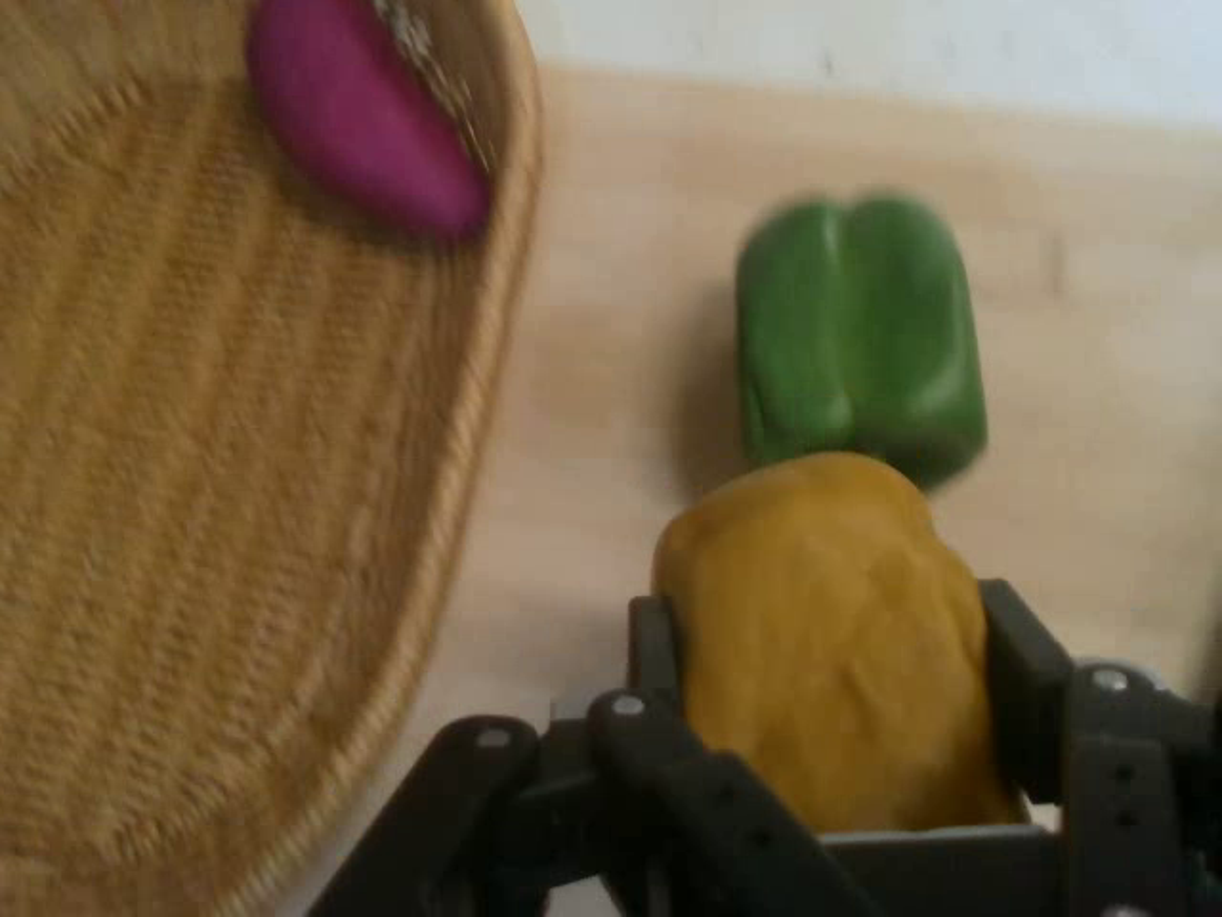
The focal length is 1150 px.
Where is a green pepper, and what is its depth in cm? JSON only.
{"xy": [860, 362], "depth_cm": 28.9}
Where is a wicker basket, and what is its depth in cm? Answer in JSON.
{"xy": [249, 377], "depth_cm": 36.5}
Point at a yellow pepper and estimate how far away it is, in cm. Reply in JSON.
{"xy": [829, 616], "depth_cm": 16.4}
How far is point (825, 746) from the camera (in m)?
0.155
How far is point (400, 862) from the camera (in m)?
0.109
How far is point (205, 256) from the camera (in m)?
0.381
